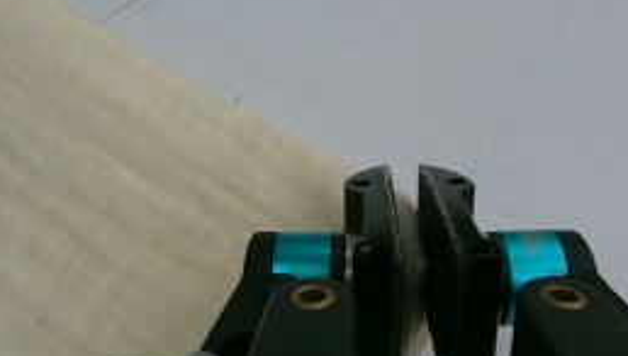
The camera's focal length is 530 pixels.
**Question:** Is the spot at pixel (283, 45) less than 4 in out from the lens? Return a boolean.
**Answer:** False

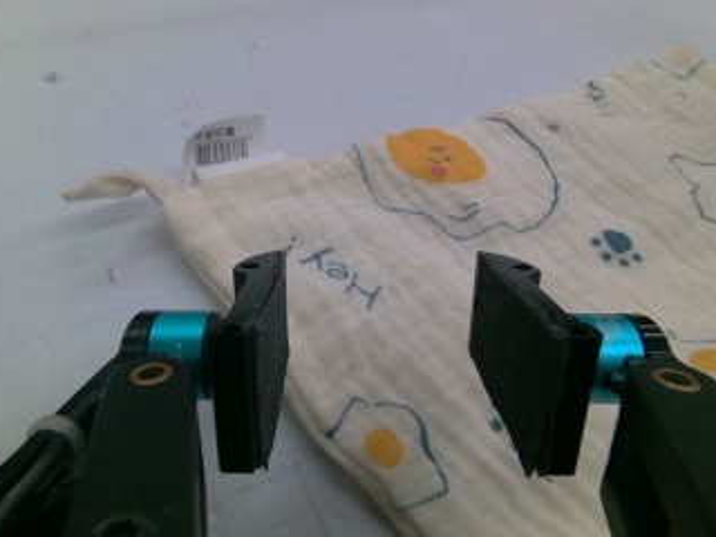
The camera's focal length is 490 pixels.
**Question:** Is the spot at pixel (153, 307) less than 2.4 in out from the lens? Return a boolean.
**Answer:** False

